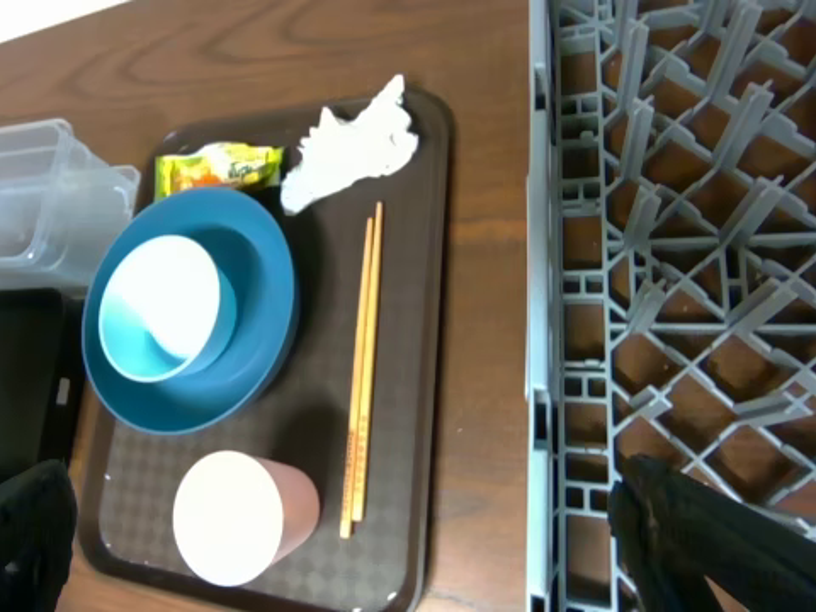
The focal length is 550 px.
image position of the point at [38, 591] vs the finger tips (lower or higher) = lower
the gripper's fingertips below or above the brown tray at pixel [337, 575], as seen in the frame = above
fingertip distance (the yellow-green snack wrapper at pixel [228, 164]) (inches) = 17.6
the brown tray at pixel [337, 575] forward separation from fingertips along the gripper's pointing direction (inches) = 7.8
